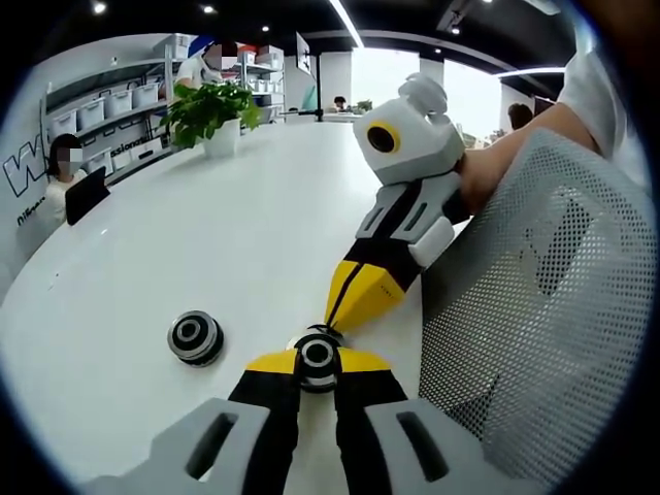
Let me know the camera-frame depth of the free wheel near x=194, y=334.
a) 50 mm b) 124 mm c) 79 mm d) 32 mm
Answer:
b
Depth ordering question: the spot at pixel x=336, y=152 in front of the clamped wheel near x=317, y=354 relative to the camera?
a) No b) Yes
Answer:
a
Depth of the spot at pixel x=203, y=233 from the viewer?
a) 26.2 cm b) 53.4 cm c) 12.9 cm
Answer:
a
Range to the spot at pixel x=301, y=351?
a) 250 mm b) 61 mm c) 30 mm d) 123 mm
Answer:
d
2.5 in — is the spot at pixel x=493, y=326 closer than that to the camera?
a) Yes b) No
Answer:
b
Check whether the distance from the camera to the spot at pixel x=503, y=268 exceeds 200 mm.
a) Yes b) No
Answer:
b
